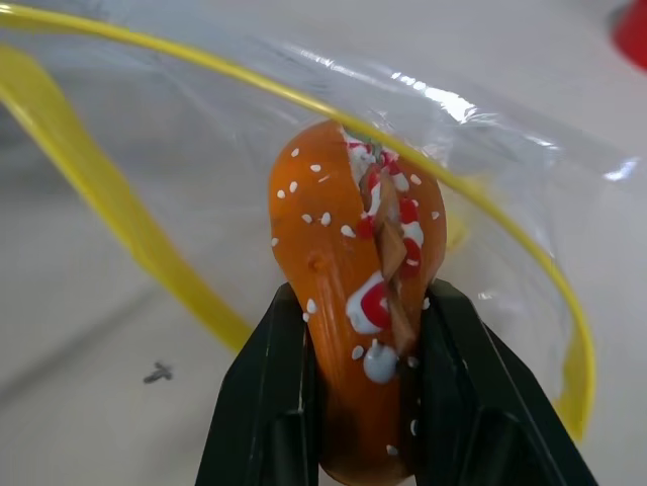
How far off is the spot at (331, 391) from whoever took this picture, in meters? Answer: 0.064 m.
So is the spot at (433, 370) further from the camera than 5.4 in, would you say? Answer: No.
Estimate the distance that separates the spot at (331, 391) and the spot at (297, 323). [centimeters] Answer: 1.3 cm.
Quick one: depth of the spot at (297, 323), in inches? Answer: 2.7 in.
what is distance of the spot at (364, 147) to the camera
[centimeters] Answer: 8.4 cm.
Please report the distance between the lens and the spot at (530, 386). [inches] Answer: 2.4 in.
